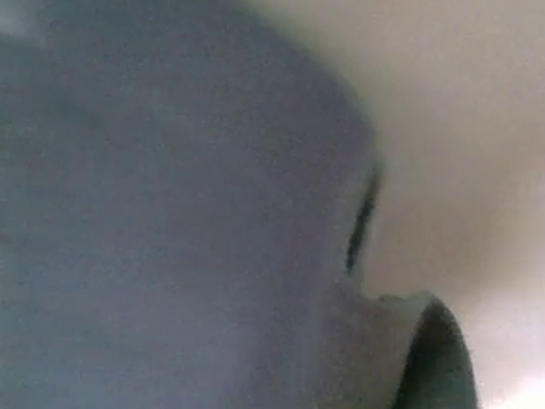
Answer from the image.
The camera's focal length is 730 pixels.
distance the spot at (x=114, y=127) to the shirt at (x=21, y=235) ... 1.0 inches
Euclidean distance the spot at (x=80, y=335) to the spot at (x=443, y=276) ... 2.4 inches
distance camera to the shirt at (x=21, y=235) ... 4.8 inches
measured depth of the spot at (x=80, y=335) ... 4.9 inches
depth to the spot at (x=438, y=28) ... 3.9 inches
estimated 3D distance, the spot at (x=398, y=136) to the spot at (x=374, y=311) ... 1.0 inches
